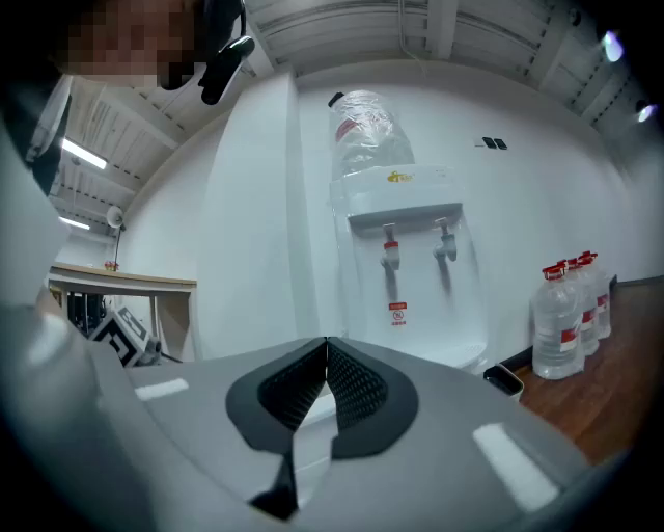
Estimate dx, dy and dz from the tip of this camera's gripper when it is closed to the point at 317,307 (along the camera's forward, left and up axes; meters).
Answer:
(0.582, 0.057, -0.152)

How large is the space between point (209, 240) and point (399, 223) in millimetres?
752

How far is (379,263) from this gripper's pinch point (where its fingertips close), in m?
0.212

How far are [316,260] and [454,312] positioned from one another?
1.867 ft

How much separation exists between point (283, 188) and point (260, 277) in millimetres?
344

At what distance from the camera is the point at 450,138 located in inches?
26.36

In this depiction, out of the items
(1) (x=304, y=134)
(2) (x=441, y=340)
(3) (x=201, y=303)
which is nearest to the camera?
(2) (x=441, y=340)

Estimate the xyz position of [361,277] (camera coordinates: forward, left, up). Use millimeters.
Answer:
(276, -53, -29)

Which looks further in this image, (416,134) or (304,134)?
(304,134)

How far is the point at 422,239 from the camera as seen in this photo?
0.282 metres

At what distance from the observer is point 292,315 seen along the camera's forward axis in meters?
0.469

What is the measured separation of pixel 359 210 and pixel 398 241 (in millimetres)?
98

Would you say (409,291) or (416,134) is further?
(416,134)

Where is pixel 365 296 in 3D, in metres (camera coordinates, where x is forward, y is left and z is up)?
(0.273, -0.060, -0.063)

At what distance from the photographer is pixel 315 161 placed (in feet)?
2.562

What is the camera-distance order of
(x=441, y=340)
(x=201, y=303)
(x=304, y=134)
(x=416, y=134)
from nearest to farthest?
1. (x=441, y=340)
2. (x=201, y=303)
3. (x=416, y=134)
4. (x=304, y=134)

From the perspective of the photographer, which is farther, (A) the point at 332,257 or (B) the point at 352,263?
(A) the point at 332,257

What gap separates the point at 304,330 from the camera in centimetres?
50.4

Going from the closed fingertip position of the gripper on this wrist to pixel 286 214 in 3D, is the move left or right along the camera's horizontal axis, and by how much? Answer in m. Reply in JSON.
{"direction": "left", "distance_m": 0.154}

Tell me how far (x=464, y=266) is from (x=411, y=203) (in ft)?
0.529

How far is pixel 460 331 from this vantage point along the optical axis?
23.7 cm

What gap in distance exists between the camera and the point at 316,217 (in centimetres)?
72.7

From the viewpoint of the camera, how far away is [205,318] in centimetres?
53.8

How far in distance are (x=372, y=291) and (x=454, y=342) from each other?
195 mm

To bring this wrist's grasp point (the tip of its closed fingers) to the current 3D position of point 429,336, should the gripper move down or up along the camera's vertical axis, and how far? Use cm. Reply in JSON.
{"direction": "down", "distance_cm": 8.7}

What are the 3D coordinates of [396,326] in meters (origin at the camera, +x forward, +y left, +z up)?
(0.264, -0.119, -0.120)

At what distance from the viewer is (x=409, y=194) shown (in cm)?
26.8
